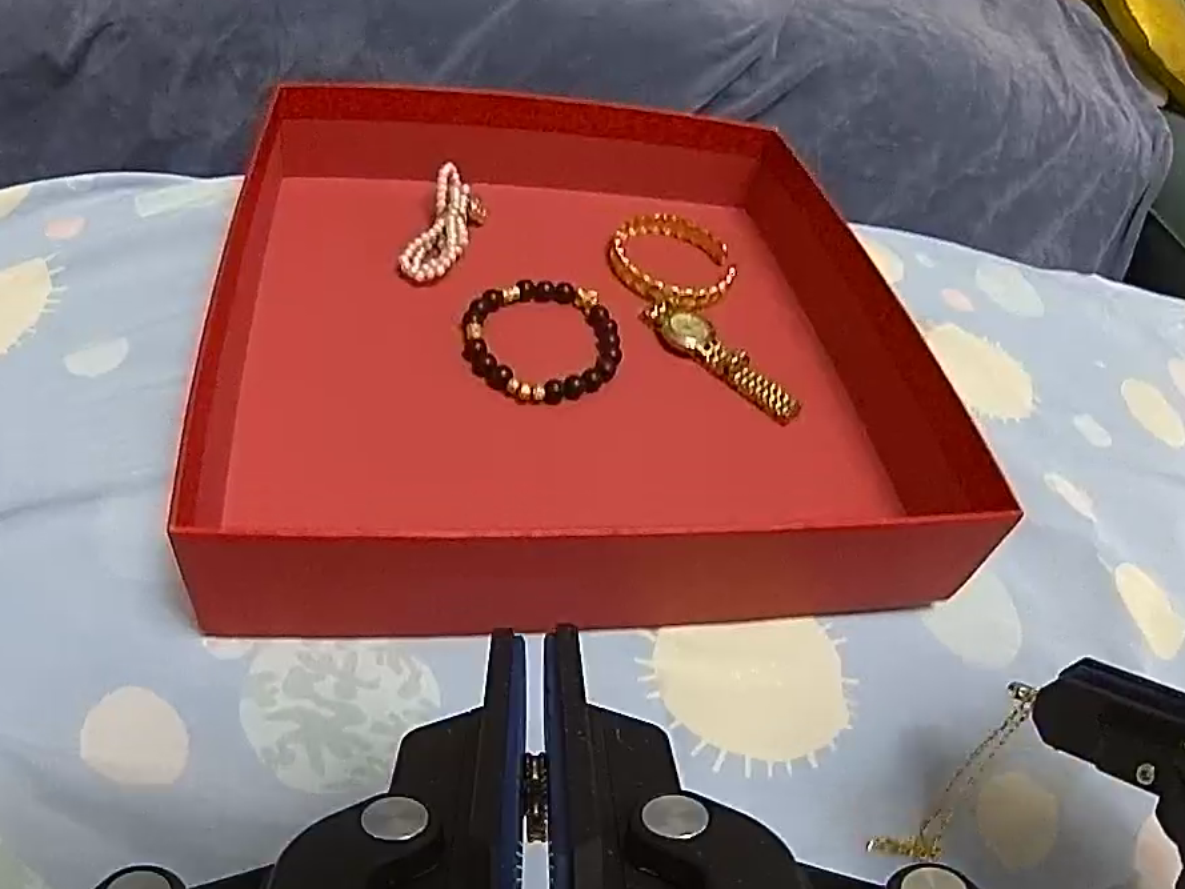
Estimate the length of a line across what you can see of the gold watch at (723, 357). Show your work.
True size ~ 7.2 cm
Opposite edges: (649, 308), (799, 408)
Apparent size = sqrt((799 - 649)**2 + (408 - 308)**2) = 180 px
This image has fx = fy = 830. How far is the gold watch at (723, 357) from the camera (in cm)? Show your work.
Distance = focal length * true size / apparent size = 830 * 7.2 / 180 = 33.2 cm
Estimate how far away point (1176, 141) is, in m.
0.939
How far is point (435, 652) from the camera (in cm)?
21.6
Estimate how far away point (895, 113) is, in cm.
81.1
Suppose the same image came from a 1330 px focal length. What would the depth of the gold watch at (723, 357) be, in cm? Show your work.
Distance = focal length * true size / apparent size = 1330 * 7.2 / 180 = 53.2 cm
